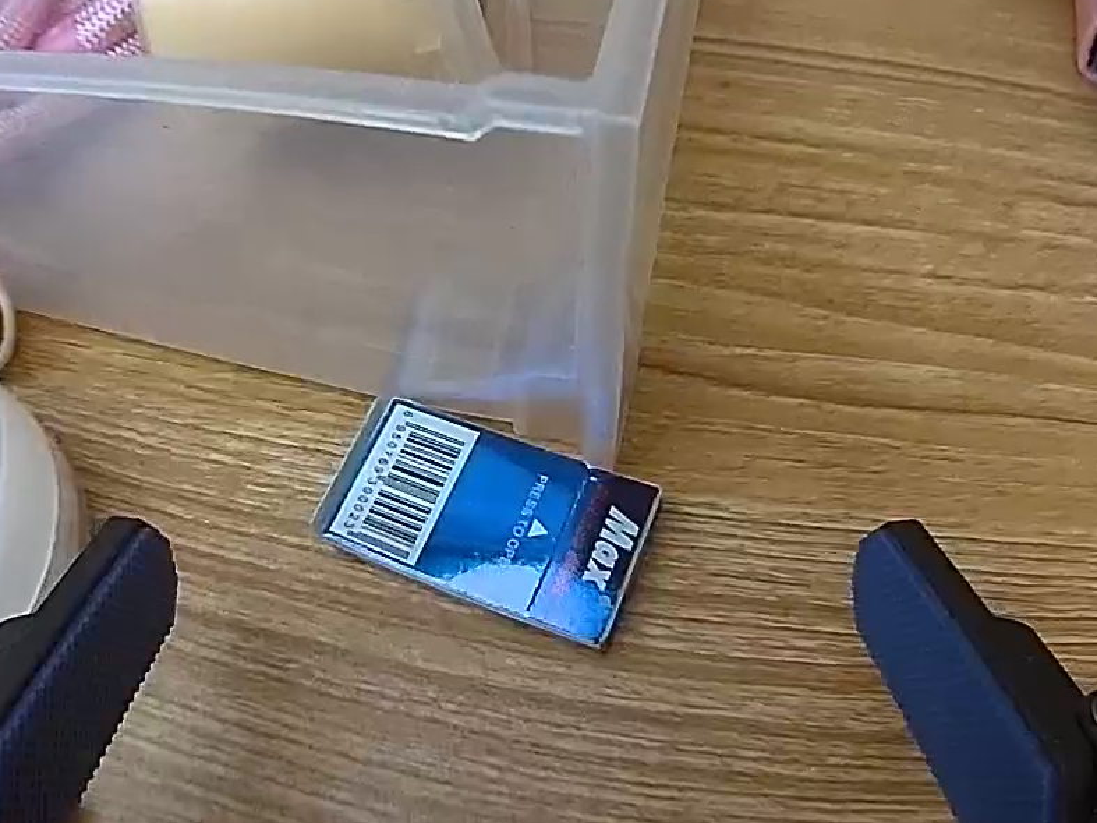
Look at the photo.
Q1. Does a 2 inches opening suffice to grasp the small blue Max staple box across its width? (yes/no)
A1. yes

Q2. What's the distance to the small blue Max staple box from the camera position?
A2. 5.0 inches

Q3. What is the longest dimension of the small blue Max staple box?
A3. 1.9 inches

